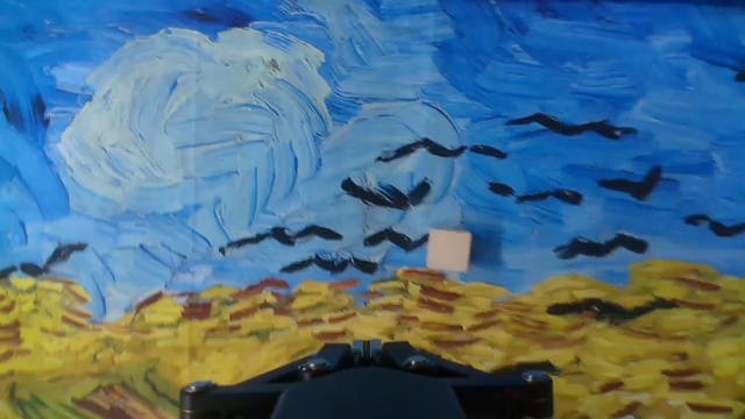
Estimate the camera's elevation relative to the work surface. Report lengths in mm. 418
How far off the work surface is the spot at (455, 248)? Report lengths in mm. 28
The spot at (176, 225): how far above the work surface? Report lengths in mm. 0
